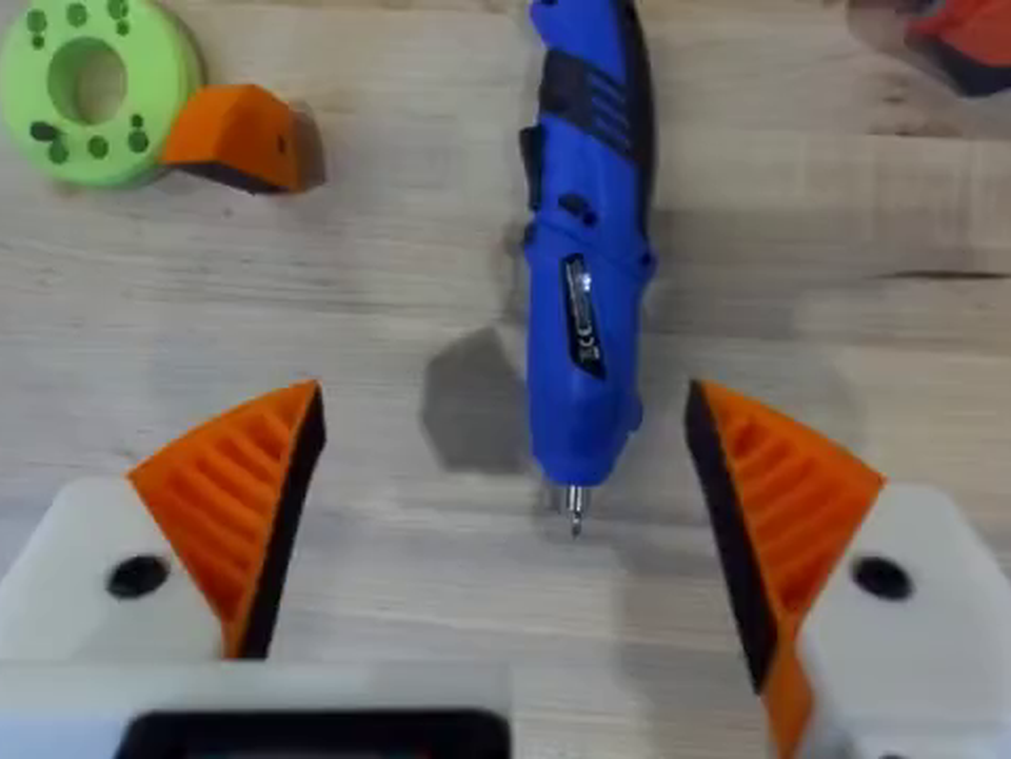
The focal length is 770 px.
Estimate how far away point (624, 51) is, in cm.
30.4
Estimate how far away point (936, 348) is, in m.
0.341
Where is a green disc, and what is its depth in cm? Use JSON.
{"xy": [91, 154], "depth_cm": 34.3}
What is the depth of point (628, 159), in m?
0.307
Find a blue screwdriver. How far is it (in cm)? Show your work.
Location: (586, 146)
Edges: (529, 267), (653, 267)
Apparent size = 653 − 529 = 124 px
Physical size ≈ 5.2 cm
Depth = focal length × physical size / apparent size = 770 × 5.2 / 124 = 32.3 cm
